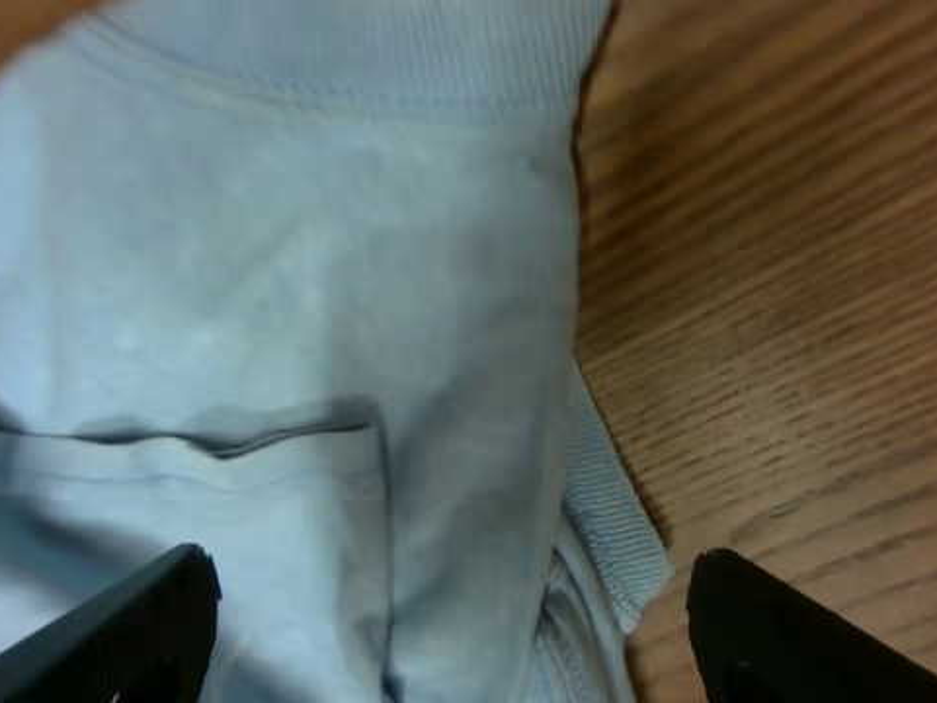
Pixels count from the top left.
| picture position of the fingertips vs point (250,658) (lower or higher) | higher |
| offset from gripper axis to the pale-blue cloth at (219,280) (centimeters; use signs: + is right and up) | (-4.4, 3.3) |
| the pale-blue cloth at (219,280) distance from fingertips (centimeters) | 7.0 |
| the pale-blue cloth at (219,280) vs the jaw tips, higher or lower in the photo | higher |
